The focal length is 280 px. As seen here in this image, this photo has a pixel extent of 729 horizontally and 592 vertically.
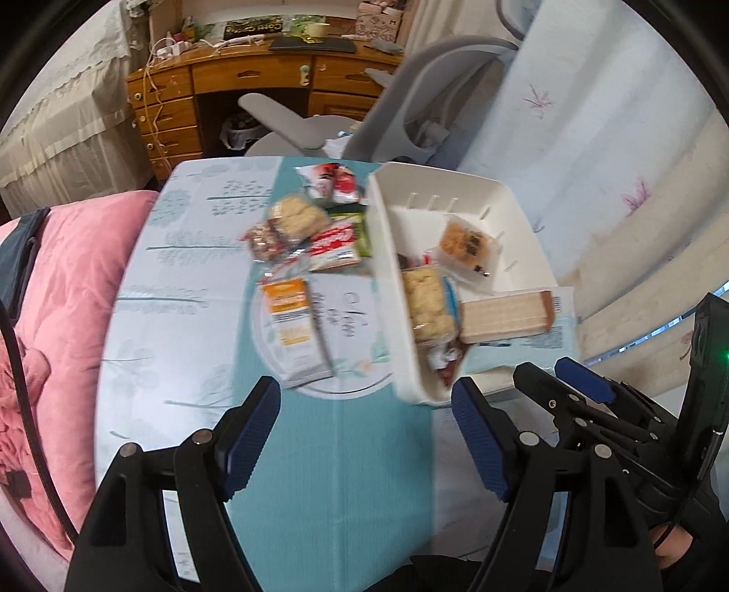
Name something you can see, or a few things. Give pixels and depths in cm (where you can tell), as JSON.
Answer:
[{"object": "pink quilt", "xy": [59, 318]}, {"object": "orange cracker pack", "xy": [465, 243], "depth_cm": 37.2}, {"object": "pale floral curtain", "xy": [592, 137]}, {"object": "white plastic bin", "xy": [455, 186], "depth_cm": 39.9}, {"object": "wooden desk", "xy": [227, 87], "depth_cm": 73.5}, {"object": "orange-and-white packet", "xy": [295, 327], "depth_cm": 30.3}]

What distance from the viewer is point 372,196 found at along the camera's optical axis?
33.8cm

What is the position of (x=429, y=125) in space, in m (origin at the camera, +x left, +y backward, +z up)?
(-0.162, -0.561, 0.443)

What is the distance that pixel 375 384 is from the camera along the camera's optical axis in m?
0.31

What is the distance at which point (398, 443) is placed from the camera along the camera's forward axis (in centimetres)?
28.8

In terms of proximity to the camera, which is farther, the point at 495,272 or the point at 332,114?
the point at 332,114

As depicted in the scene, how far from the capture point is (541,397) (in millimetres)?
139

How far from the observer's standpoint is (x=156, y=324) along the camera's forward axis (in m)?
0.29

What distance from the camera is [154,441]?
0.23 m

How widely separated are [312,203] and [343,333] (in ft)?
0.59

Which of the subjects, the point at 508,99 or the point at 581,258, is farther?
the point at 508,99

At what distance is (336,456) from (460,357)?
19.0 centimetres

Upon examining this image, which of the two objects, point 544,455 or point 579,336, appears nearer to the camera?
point 544,455

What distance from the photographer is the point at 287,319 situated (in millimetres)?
304

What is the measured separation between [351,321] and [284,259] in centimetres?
11.3

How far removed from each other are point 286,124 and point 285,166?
0.11m

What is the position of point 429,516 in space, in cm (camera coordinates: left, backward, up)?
(-7.7, -25.4, -24.1)

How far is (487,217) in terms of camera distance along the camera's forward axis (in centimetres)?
45.4
